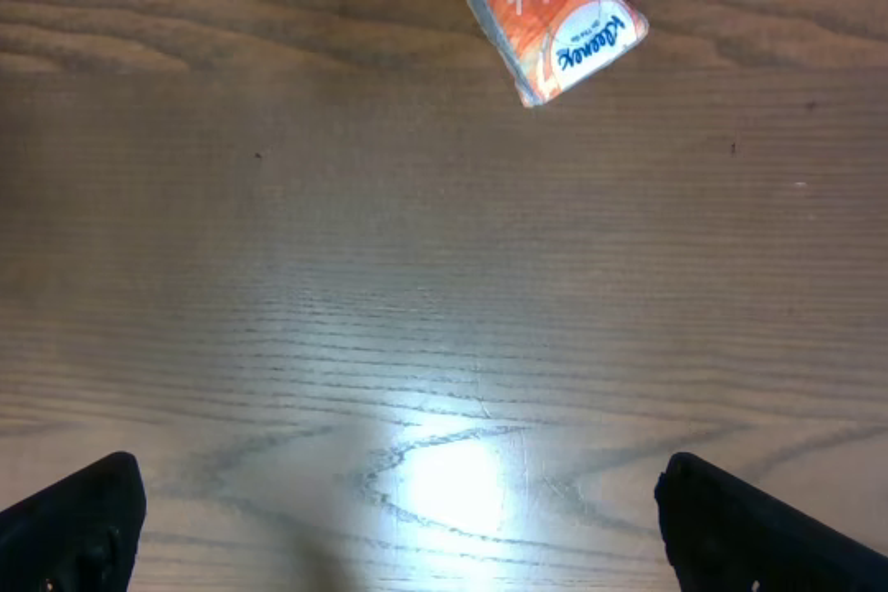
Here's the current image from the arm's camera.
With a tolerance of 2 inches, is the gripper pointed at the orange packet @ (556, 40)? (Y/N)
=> N.
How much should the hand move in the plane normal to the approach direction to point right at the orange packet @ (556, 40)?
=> 2.5 inches right, 2.8 inches up.
